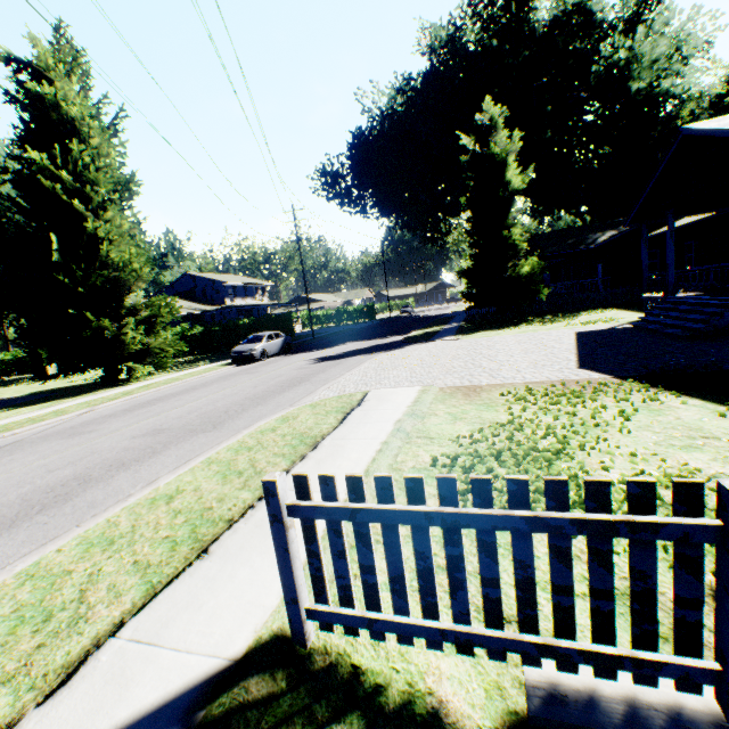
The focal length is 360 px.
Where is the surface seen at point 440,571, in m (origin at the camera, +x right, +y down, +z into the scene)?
(0.67, 1.84, 3.24)

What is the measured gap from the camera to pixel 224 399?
471 inches

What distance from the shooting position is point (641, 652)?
1.99m

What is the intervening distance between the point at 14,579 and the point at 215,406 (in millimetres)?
7469

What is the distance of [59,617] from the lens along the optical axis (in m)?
3.11

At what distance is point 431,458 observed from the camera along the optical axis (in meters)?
5.35

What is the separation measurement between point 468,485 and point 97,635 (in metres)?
3.76

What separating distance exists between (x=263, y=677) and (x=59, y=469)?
728 centimetres

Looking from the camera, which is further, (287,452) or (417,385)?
(417,385)

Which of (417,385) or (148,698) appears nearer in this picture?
(148,698)

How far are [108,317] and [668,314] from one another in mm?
26855

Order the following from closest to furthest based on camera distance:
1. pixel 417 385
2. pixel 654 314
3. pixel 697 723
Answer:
pixel 697 723, pixel 417 385, pixel 654 314

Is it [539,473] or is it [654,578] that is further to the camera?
[539,473]

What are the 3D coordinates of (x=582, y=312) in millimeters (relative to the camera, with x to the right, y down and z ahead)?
(14652, -3481, 24484)

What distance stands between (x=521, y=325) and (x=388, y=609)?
21.7 metres

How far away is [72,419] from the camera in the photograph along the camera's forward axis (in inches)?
482

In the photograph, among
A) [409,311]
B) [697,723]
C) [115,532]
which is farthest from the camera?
[409,311]

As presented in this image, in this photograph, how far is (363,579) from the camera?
2469 millimetres

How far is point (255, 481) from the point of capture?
5254 mm

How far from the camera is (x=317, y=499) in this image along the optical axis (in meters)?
4.51

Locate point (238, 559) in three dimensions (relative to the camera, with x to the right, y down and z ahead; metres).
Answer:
(-1.23, 1.91, 3.56)

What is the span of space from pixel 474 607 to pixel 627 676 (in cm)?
101

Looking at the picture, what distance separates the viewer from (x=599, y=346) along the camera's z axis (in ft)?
39.4
